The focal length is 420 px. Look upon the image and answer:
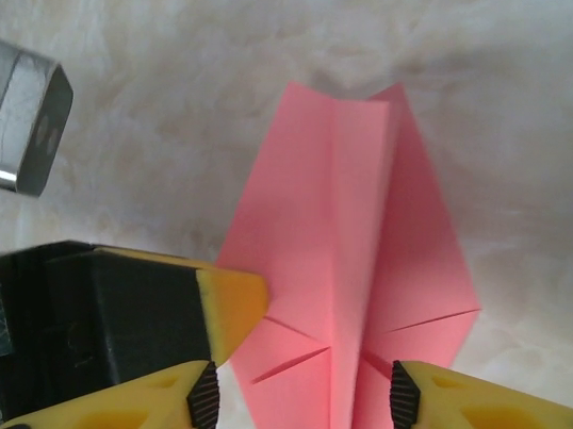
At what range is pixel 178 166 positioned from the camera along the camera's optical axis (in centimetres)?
25.9

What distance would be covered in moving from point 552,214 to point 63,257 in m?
0.164

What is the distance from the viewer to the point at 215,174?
239 millimetres

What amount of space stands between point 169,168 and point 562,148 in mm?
208

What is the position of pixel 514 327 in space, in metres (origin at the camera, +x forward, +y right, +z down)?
(0.143, 0.081, 0.040)

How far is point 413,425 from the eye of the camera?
0.075 m

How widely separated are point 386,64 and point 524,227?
0.091 meters

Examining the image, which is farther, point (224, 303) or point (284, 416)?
point (284, 416)

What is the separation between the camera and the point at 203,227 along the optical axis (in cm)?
23.9

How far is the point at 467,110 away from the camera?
0.163 meters

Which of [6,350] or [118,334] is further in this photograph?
[118,334]

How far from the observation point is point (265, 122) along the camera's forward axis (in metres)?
0.222

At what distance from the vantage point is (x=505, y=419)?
6.8cm

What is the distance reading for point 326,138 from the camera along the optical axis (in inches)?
7.32

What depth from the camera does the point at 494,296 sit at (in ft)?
0.487

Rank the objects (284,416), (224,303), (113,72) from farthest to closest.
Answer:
(113,72)
(284,416)
(224,303)

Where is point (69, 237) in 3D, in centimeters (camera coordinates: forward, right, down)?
(32.0, -16.3, 1.8)

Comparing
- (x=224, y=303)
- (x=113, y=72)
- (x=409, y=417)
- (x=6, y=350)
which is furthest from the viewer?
(x=113, y=72)

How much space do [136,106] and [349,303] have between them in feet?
0.686

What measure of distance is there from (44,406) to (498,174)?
0.555 feet

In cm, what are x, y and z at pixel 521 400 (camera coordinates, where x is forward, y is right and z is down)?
(6.8, 4.0, 3.2)

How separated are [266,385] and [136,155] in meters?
0.181

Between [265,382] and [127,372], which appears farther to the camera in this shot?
[265,382]
